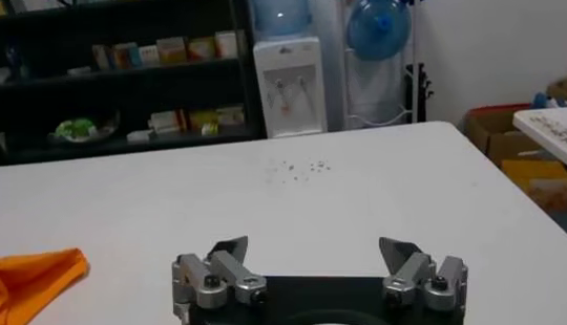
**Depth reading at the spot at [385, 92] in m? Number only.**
1.96

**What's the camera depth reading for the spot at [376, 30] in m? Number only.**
1.39

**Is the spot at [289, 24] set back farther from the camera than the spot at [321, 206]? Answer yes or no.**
yes

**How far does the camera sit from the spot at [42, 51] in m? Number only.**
1.98

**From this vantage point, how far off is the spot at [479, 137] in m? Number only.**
1.81

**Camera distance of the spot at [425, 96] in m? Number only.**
1.83

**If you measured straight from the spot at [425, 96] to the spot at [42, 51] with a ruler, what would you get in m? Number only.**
2.15

